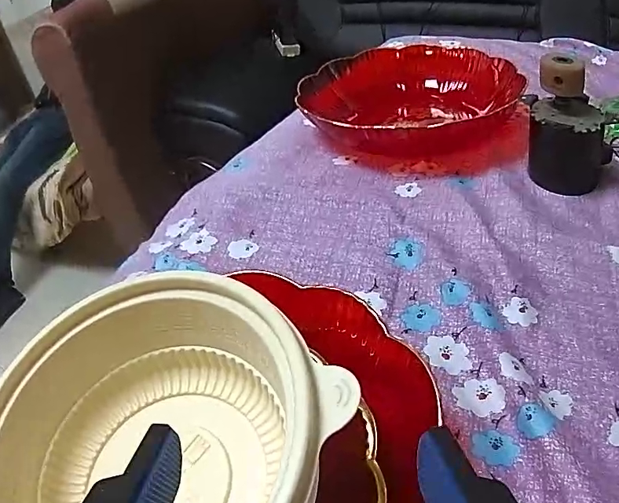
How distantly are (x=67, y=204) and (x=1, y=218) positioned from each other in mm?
384

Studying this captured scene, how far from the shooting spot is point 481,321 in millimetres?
239

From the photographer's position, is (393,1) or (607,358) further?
(393,1)

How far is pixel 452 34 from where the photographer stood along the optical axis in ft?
4.20

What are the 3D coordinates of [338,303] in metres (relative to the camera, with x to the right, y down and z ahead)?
(0.013, 0.023, 0.213)

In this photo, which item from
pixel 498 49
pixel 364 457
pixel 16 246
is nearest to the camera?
pixel 364 457

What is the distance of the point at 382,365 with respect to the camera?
18.9 centimetres

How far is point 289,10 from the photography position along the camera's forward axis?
1.51 m

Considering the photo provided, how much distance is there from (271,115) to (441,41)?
75.6 centimetres

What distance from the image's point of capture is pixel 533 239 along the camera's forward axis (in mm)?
280

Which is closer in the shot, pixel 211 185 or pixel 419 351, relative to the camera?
pixel 419 351

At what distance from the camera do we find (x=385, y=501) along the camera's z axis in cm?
15.3

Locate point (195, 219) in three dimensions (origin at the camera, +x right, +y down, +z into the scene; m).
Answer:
(-0.086, -0.025, 0.359)

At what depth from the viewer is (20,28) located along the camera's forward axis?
2.48 meters

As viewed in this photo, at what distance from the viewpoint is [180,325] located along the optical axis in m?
0.19

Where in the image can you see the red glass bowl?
[412,96]

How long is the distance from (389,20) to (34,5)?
7.627ft

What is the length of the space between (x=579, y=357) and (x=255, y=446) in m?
0.17
